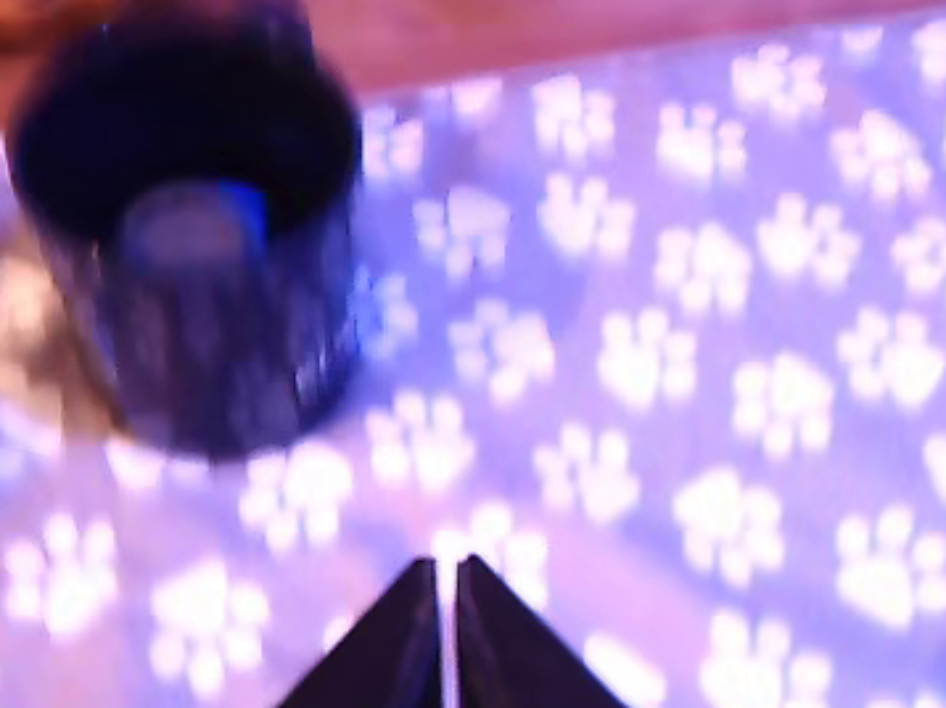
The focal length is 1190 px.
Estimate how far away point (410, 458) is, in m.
0.335
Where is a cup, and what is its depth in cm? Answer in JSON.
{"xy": [181, 146], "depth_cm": 33.2}
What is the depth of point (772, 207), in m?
0.390
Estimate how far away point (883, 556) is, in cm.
32.6
